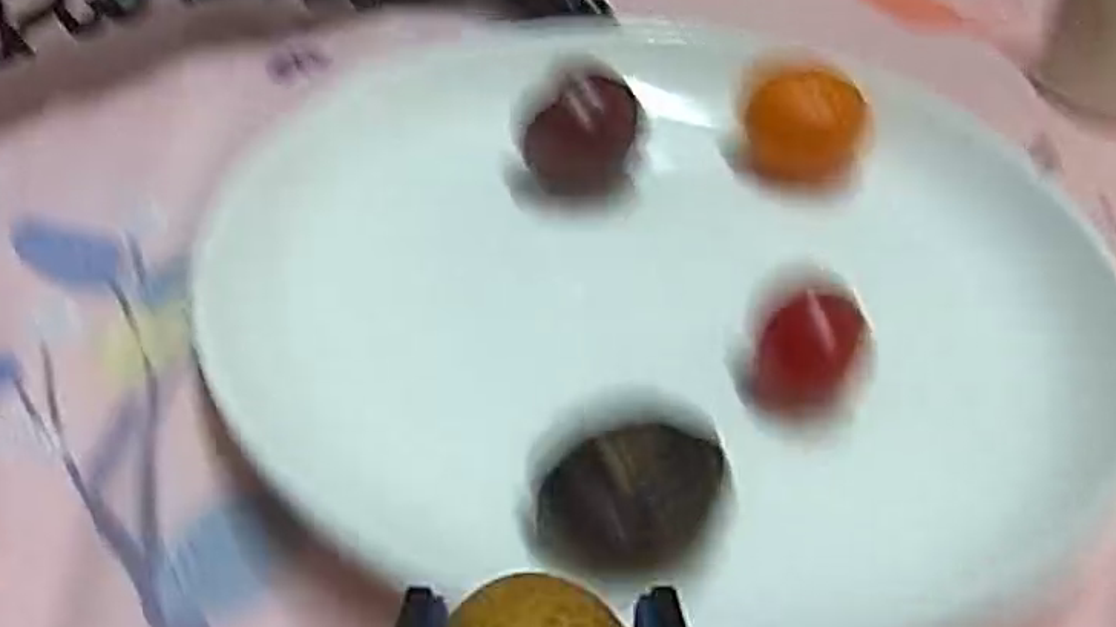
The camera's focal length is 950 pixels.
**Question:** How wide is the dark wrinkled fruit @ (632, 497) from the gripper's point of view (cm)? Round it.
**Answer:** around 4cm

**Question:** Given the dark wrinkled fruit @ (632, 497) and the white plate @ (402, 331), return the one closer to the camera.
**Answer:** the dark wrinkled fruit

**Question:** Estimate, in the real 3D scene, the distance from the dark wrinkled fruit @ (632, 497) to the white plate @ (402, 331). (in cm) Round it.
**Answer:** around 9cm

